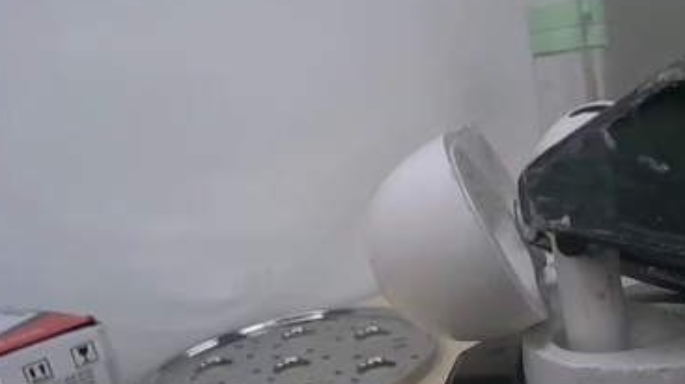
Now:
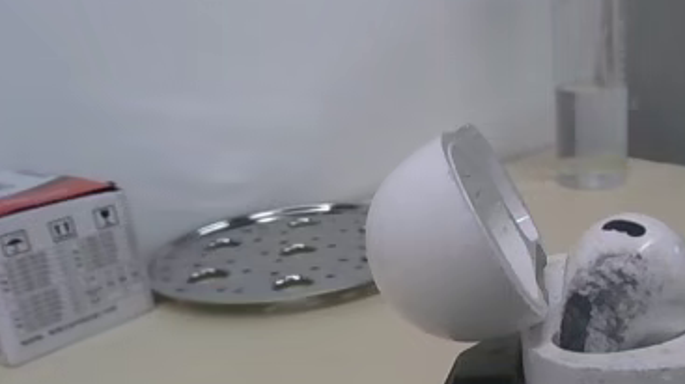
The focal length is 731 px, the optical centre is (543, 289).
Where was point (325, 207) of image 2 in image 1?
[319, 315]
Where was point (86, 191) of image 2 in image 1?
[63, 328]
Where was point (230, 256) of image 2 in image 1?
[221, 377]
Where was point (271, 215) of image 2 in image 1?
[263, 328]
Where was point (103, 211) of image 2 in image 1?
[81, 348]
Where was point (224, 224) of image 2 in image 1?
[214, 343]
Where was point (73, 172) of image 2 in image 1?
[53, 307]
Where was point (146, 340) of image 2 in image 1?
out of view
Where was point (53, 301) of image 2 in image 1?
out of view
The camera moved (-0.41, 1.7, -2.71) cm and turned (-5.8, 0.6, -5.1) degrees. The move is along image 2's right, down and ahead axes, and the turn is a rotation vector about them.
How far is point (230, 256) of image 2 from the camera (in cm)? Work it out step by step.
Same point in image 1: (221, 377)
Lens distortion: small
Without the rotation = (221, 377) rotated by (5.8, -0.6, 5.1) degrees = (210, 274)
Disparity in x = 210 - 230 = -20 px
Pixels from centre = 210 - 543 = -333 px
Depth = (focal length × move right - pixels from centre × move ahead) / disparity = (731 × (-0.41) - (-333) × (-2.71)) / (-20) = (-299.71 - 902.43) / (-20) = -1202.14 / (-20) = 60.1 cm
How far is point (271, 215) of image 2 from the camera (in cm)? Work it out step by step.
Same point in image 1: (263, 328)
Lens distortion: small
Without the rotation = (263, 328) rotated by (5.8, -0.6, 5.1) degrees = (255, 228)
Disparity in x = 255 - 271 = -16 px
Pixels from centre = 255 - 543 = -288 px
Depth = (focal length × move right - pixels from centre × move ahead) / disparity = (731 × (-0.41) - (-288) × (-2.71)) / (-16) = (-299.71 - 780.48) / (-16) = -1080.19 / (-16) = 67.5 cm
